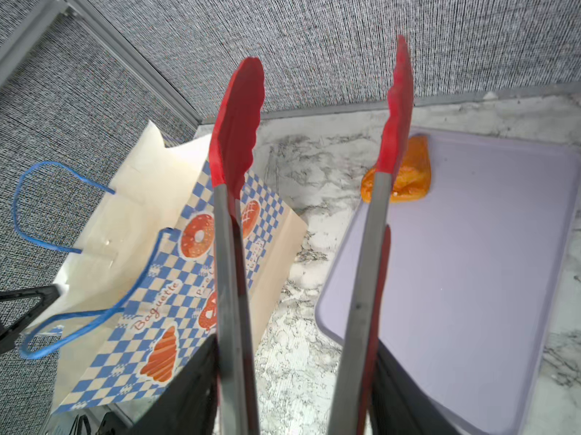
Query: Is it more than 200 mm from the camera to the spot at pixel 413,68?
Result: Yep
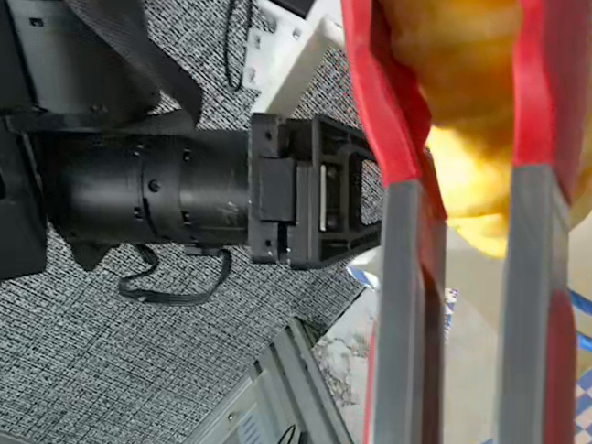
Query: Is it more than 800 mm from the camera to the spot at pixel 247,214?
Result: Nope
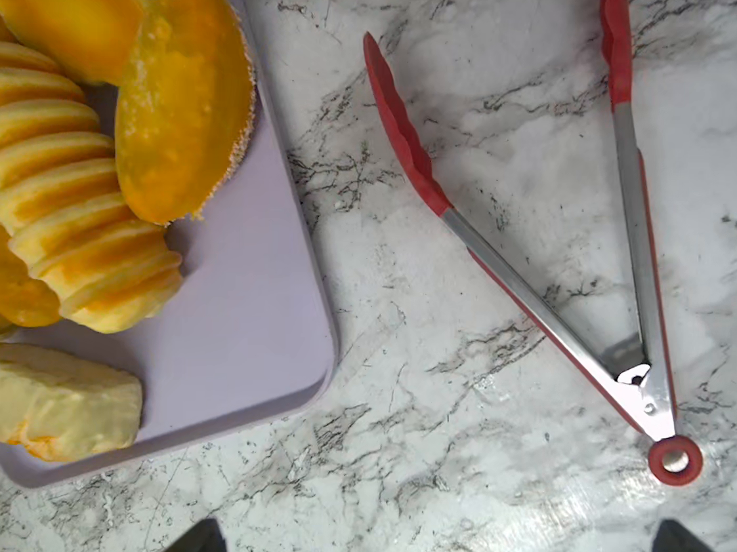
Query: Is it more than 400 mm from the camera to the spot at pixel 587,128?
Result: Nope
